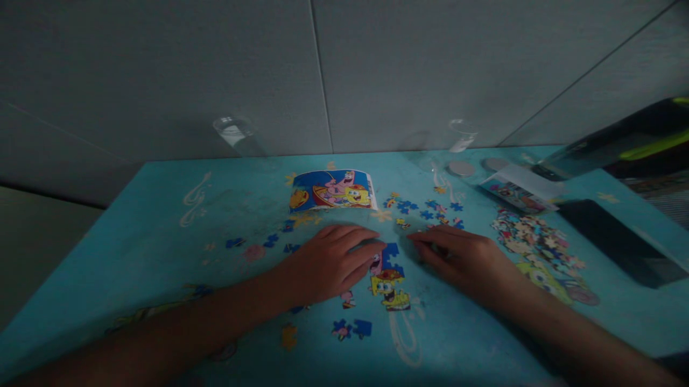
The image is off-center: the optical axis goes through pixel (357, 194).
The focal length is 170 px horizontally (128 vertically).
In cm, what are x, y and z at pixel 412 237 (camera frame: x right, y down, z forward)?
(7.7, 8.1, 23.6)

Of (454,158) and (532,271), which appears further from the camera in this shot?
(454,158)

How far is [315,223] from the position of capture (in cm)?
27.0

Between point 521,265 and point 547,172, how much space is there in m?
0.28

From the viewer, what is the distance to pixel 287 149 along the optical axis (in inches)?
13.09

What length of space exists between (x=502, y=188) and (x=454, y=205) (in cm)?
8.3

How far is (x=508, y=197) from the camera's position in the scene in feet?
0.93

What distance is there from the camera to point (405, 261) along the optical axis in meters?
0.24

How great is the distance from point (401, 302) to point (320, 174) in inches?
10.88

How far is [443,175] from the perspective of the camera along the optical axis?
0.35m

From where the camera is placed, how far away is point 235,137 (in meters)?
0.27

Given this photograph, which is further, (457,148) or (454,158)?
(454,158)

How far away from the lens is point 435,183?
0.33 meters

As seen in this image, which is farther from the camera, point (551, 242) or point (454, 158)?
point (454, 158)

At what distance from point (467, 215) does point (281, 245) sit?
1.019 feet

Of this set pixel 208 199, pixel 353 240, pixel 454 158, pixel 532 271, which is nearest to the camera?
pixel 353 240

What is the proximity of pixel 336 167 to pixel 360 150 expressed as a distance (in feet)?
0.27

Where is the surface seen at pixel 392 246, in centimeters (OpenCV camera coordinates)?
(5.2, 10.4, 25.2)

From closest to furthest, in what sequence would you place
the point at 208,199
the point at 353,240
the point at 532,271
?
1. the point at 353,240
2. the point at 532,271
3. the point at 208,199

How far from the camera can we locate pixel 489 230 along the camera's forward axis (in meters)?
0.28

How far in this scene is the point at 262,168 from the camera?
33.5 cm

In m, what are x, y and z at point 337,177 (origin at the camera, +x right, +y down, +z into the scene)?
(-0.035, -0.040, 0.297)

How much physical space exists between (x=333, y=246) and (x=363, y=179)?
0.17 metres
